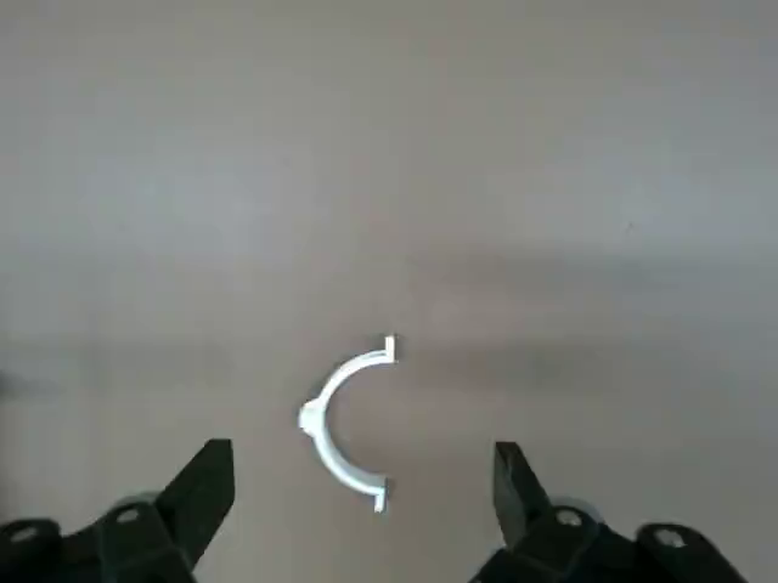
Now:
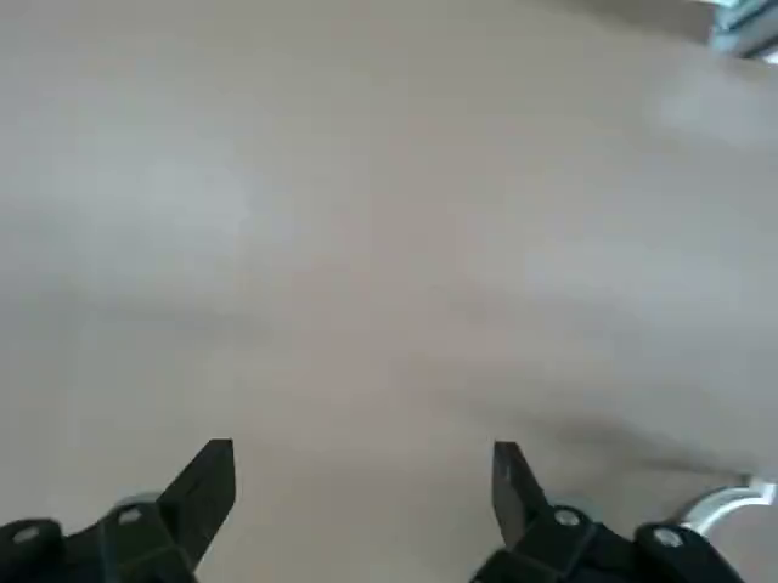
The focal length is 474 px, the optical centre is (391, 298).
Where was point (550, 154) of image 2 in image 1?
[738, 34]
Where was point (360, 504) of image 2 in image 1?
[556, 484]
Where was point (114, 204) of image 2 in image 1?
[221, 177]
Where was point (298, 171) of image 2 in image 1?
[437, 103]
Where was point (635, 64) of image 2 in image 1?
out of view
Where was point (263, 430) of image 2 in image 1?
[434, 418]
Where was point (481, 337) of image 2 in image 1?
[676, 269]
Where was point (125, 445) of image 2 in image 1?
[276, 459]
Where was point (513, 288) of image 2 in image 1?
[707, 206]
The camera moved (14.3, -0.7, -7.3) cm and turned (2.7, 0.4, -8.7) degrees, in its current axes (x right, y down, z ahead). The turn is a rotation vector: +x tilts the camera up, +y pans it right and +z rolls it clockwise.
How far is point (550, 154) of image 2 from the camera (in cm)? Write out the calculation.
Match in image 1: (738, 34)
Lens distortion: small
Without the rotation = (738, 34) rotated by (-2.7, -0.4, 8.7) degrees = (759, 117)
Shift in x = 759 − 550 = 209 px
Pixels from centre = 759 − 391 = 368 px
Depth = (focal length × move right − pixels from centre × move ahead) ÷ shift = (474 × 14.3 − 368 × (-7.3)) ÷ 209 = (6778.2 − (-2686.4)) ÷ 209 = 9464.6 ÷ 209 = 45.3 cm
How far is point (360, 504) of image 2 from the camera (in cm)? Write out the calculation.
Match in image 1: (556, 484)
Lens distortion: small
Without the rotation = (556, 484) rotated by (-2.7, -0.4, 8.7) degrees = (523, 533)
Shift in x = 523 − 360 = 163 px
Pixels from centre = 523 − 391 = 132 px
Depth = (focal length × move right − pixels from centre × move ahead) ÷ shift = (474 × 14.3 − 132 × (-7.3)) ÷ 163 = (6778.2 − (-963.6)) ÷ 163 = 7741.8 ÷ 163 = 47.5 cm
